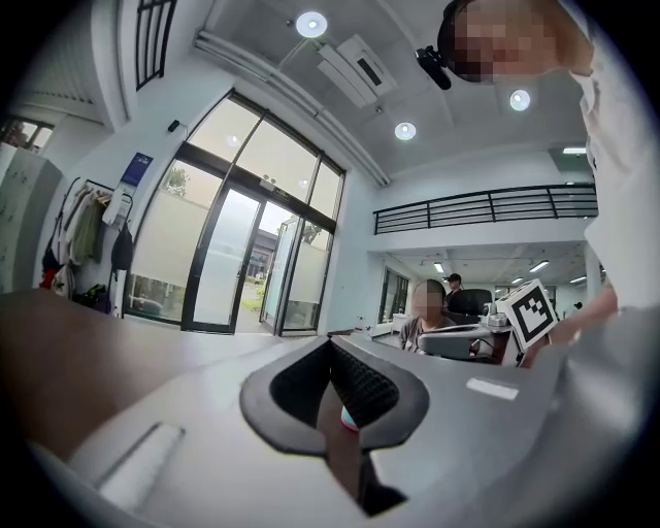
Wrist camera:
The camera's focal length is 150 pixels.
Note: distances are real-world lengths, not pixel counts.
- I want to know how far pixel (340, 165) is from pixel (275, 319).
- 4.20m.
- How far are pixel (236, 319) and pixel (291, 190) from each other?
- 2.61m.
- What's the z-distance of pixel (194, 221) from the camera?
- 1.81m.
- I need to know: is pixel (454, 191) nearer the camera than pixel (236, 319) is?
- No.
